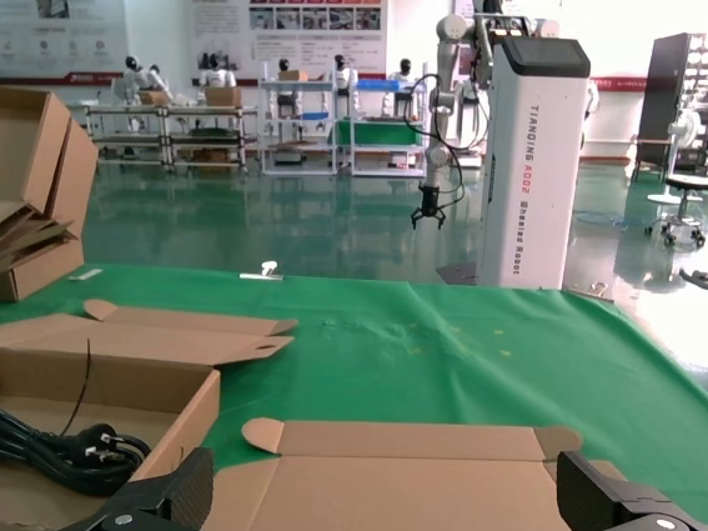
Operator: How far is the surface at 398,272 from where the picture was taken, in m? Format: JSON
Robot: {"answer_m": 2.88}
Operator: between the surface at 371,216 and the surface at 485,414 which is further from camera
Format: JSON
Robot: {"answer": "surface at 371,216"}
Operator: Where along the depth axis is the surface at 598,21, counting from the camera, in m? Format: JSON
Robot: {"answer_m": 5.07}
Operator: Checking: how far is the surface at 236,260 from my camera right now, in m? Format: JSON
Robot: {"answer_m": 3.06}
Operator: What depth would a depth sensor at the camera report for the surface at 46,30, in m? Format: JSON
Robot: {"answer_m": 5.85}
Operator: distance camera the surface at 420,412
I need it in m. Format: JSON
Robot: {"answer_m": 0.49}
